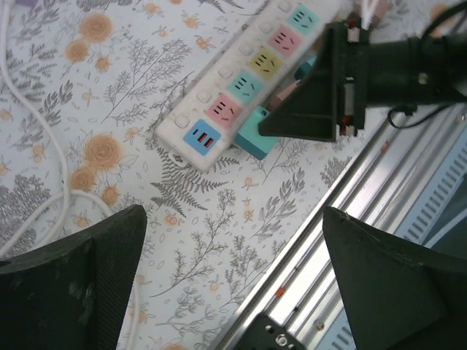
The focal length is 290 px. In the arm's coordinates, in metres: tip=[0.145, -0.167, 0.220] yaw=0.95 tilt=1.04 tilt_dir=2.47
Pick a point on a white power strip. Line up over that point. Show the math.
White power strip: pixel (203, 124)
Going straight down, the gripper lands at: (221, 219)
Error right in the picture ≈ -0.023 m
Error up in the picture ≈ 0.113 m
Picture right, in the arm's axes = (cos(yaw), sin(yaw)) = (cos(0.95), sin(0.95)) = (0.582, 0.813)
Picture up, in the arm's axes = (-sin(yaw), cos(yaw)) = (-0.813, 0.582)
Move = error right × picture right + error up × picture up = -0.023 × (0.582, 0.813) + 0.113 × (-0.813, 0.582) = (-0.105, 0.047) m
Target = tip + move = (0.145, -0.167) + (-0.105, 0.047) = (0.040, -0.120) m
Length of the move = √((-0.105)² + 0.047²) = 0.115 m
Lined up before the move (within 0.02 m)? 0.115 ≥ 0.02, so no
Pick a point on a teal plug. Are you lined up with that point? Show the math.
Teal plug: pixel (258, 145)
Going straight down, the gripper lands at: (221, 219)
Error right in the picture ≈ 0.040 m
Error up in the picture ≈ 0.080 m
Picture right, in the arm's axes = (cos(yaw), sin(yaw)) = (cos(0.95), sin(0.95)) = (0.582, 0.813)
Picture up, in the arm's axes = (-sin(yaw), cos(yaw)) = (-0.813, 0.582)
Move = error right × picture right + error up × picture up = 0.040 × (0.582, 0.813) + 0.080 × (-0.813, 0.582) = (-0.042, 0.079) m
Target = tip + move = (0.145, -0.167) + (-0.042, 0.079) = (0.103, -0.088) m
Length of the move = √((-0.042)² + 0.079²) = 0.089 m
Lined up (within 0.02 m)? 0.089 ≥ 0.02, so no
